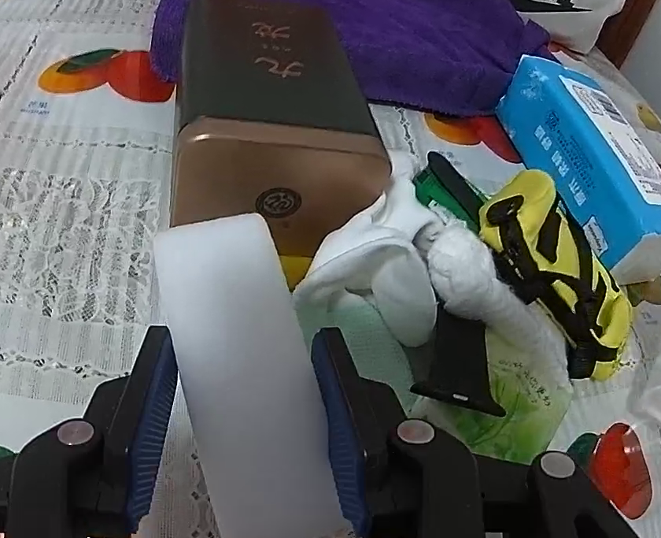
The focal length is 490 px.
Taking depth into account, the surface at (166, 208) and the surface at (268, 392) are 12.7 cm apart.
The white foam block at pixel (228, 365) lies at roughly 10.4 cm from the camera.
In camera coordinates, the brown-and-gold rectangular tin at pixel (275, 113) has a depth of 16.8 cm.
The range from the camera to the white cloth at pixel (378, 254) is 17.2 cm.
